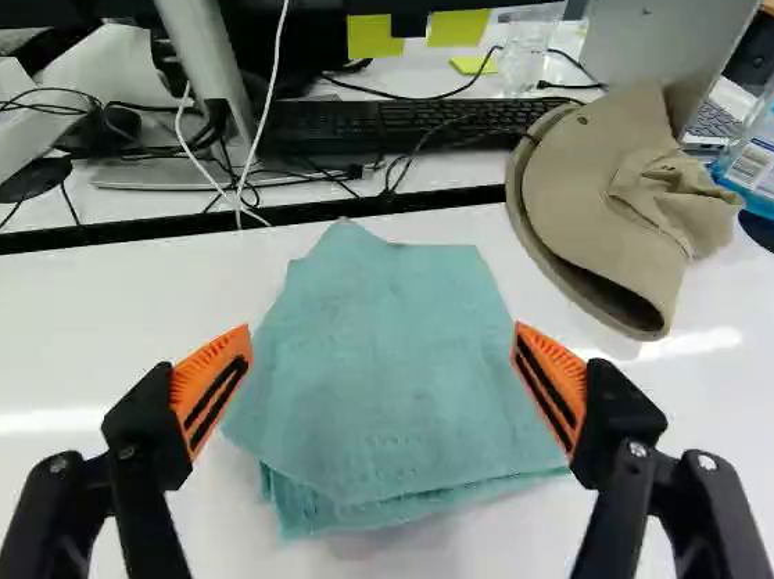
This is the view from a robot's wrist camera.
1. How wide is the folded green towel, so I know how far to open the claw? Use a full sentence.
The folded green towel is roughly 0.207 m across.
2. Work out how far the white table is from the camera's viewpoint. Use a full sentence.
The depth at the white table is 0.272 m.
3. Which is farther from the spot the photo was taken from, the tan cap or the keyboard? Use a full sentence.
For the tan cap versus the keyboard, the deeper object is the keyboard.
